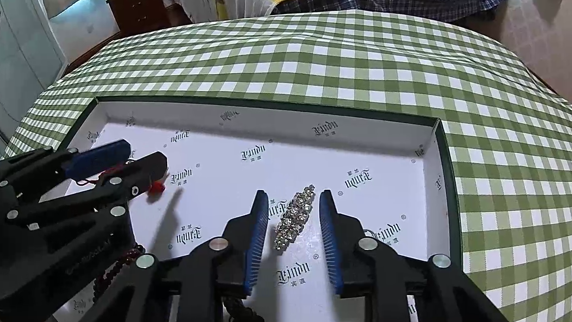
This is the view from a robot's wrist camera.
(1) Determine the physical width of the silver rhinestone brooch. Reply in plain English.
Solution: I'd say 0.6 in.
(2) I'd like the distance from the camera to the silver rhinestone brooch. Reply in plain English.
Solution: About 5.6 in from the camera.
